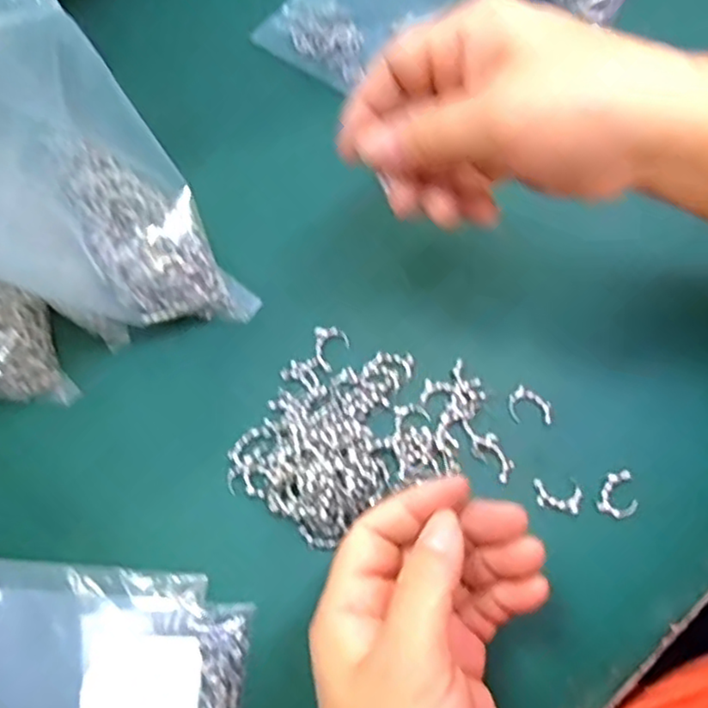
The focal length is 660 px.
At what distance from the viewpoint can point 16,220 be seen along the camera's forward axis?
0.286 m

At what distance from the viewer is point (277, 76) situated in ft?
1.210

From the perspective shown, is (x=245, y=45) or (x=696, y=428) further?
(x=245, y=45)

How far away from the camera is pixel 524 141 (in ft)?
0.741

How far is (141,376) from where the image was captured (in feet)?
1.058

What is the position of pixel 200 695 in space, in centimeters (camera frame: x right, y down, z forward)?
(-6.3, 14.0, 27.1)

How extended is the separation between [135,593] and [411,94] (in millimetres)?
237

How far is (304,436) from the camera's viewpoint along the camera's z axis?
0.297m

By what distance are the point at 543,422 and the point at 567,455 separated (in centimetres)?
1.9

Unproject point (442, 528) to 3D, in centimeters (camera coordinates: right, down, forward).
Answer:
(3.1, 6.2, 23.3)

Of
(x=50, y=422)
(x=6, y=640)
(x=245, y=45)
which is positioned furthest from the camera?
(x=245, y=45)

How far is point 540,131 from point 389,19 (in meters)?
0.200

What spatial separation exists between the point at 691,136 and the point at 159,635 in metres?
0.278

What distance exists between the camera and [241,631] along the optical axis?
0.928 feet

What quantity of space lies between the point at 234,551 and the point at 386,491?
2.85 inches

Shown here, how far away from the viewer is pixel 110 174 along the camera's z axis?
325mm

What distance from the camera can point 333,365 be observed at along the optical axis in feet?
1.055

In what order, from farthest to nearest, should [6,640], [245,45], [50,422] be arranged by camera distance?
[245,45] > [50,422] > [6,640]

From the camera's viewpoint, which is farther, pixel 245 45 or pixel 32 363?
pixel 245 45

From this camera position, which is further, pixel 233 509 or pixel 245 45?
pixel 245 45

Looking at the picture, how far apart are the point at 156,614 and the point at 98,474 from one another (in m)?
0.069

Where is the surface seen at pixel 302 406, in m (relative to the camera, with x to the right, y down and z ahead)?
(-0.024, 0.025, 0.309)

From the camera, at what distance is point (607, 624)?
0.286 meters
